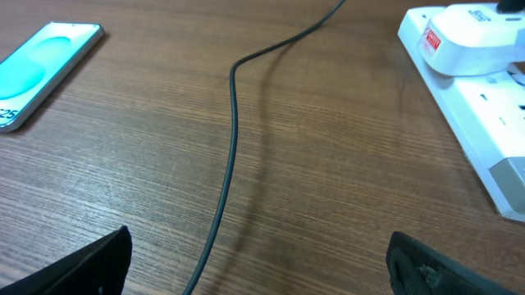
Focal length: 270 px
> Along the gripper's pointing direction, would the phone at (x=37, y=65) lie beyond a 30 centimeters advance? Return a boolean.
false
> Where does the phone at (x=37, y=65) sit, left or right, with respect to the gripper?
The phone at (x=37, y=65)? left.
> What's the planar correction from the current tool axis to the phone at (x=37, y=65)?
Move 20.6 centimeters to the left and 3.8 centimeters up.
